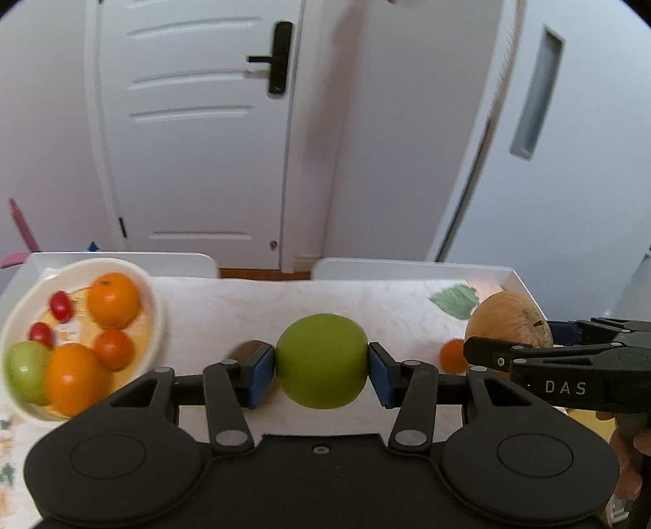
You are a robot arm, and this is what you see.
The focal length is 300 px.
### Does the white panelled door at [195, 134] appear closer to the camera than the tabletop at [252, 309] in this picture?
no

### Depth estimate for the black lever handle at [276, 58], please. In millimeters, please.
797 mm

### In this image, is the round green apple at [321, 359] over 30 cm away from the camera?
no

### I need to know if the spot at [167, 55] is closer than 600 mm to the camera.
no

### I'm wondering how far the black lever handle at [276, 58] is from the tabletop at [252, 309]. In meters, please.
0.914 m

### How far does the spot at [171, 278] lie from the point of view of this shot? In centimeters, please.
30.8 cm

